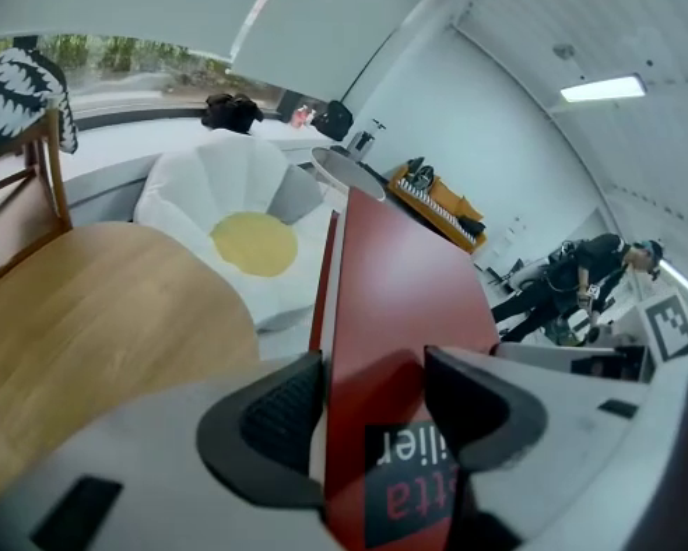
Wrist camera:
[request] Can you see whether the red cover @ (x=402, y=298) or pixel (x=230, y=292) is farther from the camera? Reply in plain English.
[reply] Pixel (x=230, y=292).
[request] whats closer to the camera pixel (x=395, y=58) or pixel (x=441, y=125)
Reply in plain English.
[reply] The closer one is pixel (x=395, y=58).
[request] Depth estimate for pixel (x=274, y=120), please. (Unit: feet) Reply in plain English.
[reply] Looks like 4.6 ft.
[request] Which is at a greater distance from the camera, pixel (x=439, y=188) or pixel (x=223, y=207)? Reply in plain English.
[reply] It would be pixel (x=439, y=188).
